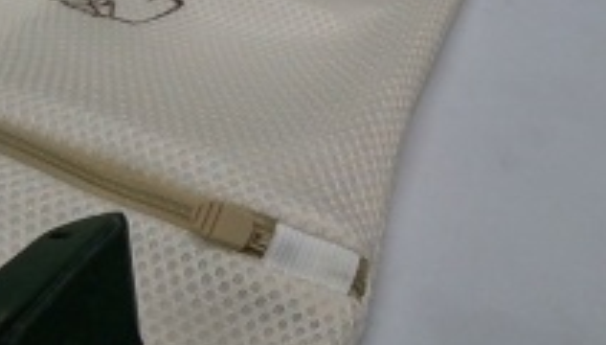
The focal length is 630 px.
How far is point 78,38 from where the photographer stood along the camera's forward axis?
0.859ft

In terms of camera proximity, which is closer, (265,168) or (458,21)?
(265,168)

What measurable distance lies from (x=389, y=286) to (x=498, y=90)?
10.4cm

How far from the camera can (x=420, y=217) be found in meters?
0.197

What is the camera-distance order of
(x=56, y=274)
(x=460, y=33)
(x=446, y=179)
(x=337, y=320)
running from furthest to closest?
(x=460, y=33) > (x=446, y=179) > (x=337, y=320) > (x=56, y=274)

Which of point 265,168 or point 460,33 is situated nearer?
point 265,168

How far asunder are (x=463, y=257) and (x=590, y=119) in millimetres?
87

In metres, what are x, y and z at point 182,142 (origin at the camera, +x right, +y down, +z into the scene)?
(-0.041, -0.010, 0.217)

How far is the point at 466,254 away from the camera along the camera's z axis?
18.6 centimetres

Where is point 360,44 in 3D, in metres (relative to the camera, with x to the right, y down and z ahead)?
(0.024, -0.053, 0.262)

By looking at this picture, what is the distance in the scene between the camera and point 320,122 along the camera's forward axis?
228 millimetres

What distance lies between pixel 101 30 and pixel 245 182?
10.7 cm

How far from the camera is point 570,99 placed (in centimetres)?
23.8

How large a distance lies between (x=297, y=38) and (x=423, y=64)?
5.4cm

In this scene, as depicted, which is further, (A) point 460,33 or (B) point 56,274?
(A) point 460,33

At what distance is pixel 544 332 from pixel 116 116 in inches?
6.12

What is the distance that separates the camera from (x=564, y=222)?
0.194 metres

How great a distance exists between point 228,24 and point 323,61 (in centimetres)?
4.6

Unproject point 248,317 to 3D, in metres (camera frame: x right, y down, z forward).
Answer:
(-0.015, 0.039, 0.168)

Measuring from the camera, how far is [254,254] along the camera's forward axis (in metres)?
0.181

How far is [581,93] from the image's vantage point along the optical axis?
0.789 feet

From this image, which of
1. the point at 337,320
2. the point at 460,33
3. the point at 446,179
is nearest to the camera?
the point at 337,320

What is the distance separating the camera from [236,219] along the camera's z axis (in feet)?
0.614
